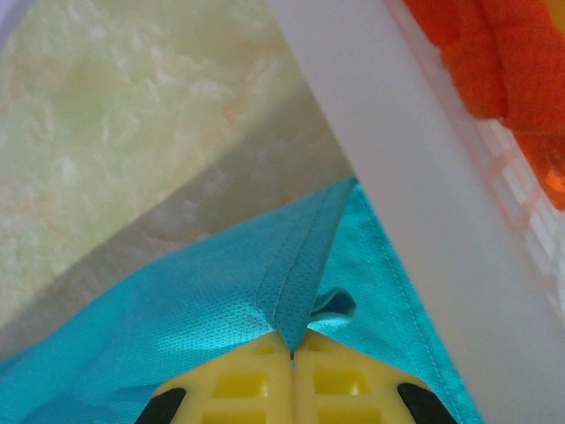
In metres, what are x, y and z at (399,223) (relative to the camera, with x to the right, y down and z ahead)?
(0.016, 0.002, 0.047)

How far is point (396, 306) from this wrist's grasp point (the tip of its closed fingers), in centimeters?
7.9

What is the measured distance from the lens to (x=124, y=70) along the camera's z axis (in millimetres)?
212

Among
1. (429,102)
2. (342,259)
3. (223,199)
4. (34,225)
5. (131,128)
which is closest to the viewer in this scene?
(429,102)

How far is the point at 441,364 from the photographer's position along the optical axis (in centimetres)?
14.7

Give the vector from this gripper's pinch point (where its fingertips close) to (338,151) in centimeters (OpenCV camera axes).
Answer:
(2.3, -6.5, 6.6)

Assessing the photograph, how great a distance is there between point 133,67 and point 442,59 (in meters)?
0.202

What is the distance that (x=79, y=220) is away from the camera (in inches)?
9.96

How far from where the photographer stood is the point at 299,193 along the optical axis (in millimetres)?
170

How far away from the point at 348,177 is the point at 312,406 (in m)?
0.114

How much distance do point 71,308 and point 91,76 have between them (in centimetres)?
17.9

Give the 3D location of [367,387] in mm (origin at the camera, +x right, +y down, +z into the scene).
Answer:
(16, 34, 66)

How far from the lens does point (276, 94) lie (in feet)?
0.552

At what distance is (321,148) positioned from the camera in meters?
0.162

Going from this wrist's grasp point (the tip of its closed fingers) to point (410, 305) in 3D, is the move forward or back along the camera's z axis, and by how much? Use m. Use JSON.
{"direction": "forward", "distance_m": 0.059}

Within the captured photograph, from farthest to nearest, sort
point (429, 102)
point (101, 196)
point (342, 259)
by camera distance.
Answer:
point (101, 196)
point (342, 259)
point (429, 102)

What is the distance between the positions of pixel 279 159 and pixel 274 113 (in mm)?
23

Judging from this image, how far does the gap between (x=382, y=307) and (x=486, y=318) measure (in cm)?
11.7

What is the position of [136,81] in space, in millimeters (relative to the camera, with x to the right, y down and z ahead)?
(-91, -80, 209)

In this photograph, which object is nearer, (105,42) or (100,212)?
(105,42)

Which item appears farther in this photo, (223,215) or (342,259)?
(223,215)

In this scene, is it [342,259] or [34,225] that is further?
[34,225]

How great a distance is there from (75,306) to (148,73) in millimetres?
191

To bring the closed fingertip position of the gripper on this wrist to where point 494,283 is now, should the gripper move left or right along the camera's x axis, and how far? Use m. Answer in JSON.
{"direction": "right", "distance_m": 0.026}

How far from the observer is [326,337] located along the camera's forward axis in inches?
3.34

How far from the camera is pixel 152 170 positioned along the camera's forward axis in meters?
0.213

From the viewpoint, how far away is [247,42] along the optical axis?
6.75 inches
